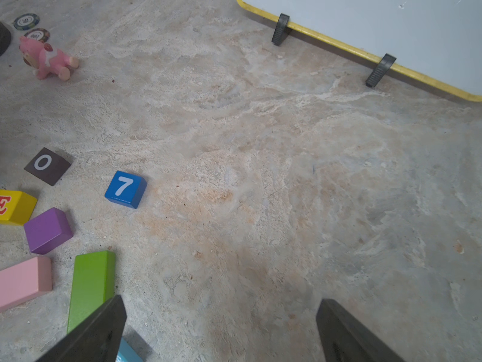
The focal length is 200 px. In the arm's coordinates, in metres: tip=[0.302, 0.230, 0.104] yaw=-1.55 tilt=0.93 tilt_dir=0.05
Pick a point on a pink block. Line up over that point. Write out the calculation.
Pink block: at (22, 282)
Spot straight below the gripper: (225, 304)
Offset right in the image ≈ -0.178 m
Offset up in the image ≈ 0.015 m
Image right, in the arm's axes = (cos(yaw), sin(yaw)) = (cos(-1.55), sin(-1.55)) = (0.021, -1.000)
Image up, in the arm's axes = (-sin(yaw), cos(yaw)) = (1.000, 0.021)
Move = offset right × image right + offset up × image up = -0.178 × (0.021, -1.000) + 0.015 × (1.000, 0.021) = (0.011, 0.178) m
Goal = tip + move = (0.302, 0.230) + (0.011, 0.178) = (0.313, 0.408) m
Distance to move = √(0.011² + 0.178²) = 0.178 m
Already lined up (within 0.02 m)? 0.178 ≥ 0.02, so no
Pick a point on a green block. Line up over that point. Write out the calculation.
Green block: at (93, 281)
Spot straight below the gripper: (225, 304)
Offset right in the image ≈ -0.114 m
Offset up in the image ≈ 0.015 m
Image right, in the arm's axes = (cos(yaw), sin(yaw)) = (cos(-1.55), sin(-1.55)) = (0.021, -1.000)
Image up, in the arm's axes = (-sin(yaw), cos(yaw)) = (1.000, 0.021)
Move = offset right × image right + offset up × image up = -0.114 × (0.021, -1.000) + 0.015 × (1.000, 0.021) = (0.013, 0.114) m
Goal = tip + move = (0.302, 0.230) + (0.013, 0.114) = (0.315, 0.344) m
Distance to move = √(0.013² + 0.114²) = 0.115 m
Already lined up (within 0.02 m)? 0.115 ≥ 0.02, so no
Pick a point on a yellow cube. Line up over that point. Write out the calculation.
Yellow cube: at (10, 205)
Spot straight below the gripper: (225, 304)
Offset right in the image ≈ -0.213 m
Offset up in the image ≈ 0.079 m
Image right, in the arm's axes = (cos(yaw), sin(yaw)) = (cos(-1.55), sin(-1.55)) = (0.021, -1.000)
Image up, in the arm's axes = (-sin(yaw), cos(yaw)) = (1.000, 0.021)
Move = offset right × image right + offset up × image up = -0.213 × (0.021, -1.000) + 0.079 × (1.000, 0.021) = (0.075, 0.215) m
Goal = tip + move = (0.302, 0.230) + (0.075, 0.215) = (0.377, 0.445) m
Distance to move = √(0.075² + 0.215²) = 0.228 m
Already lined up (within 0.02 m)? 0.228 ≥ 0.02, so no
